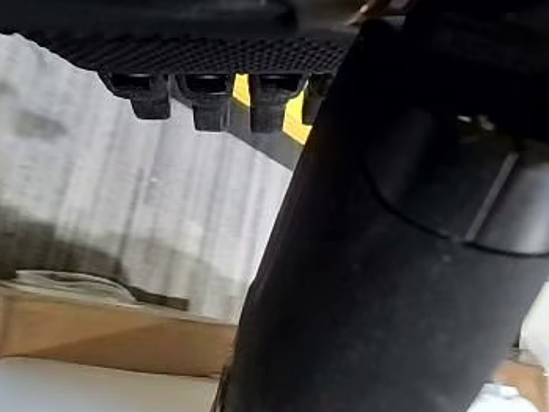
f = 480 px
Question: Determine the additional camera distance of the spot at (13, 359) over the spot at (350, 202).
A. 84.1 cm B. 48.8 cm C. 145.1 cm D. 28.3 cm
Answer: D. 28.3 cm

Question: Determine the additional camera distance of the spot at (180, 225) over the spot at (76, 151).
A. 7.2 cm B. 13.3 cm
Answer: B. 13.3 cm

Question: Determine the additional camera distance of the spot at (175, 145) over the spot at (383, 8).
A. 37.5 cm B. 67.7 cm
Answer: B. 67.7 cm

Question: Depth estimate for the spot at (235, 10), please.
A. 1.3 cm B. 2.7 cm C. 5.5 cm D. 11.1 cm
Answer: C. 5.5 cm

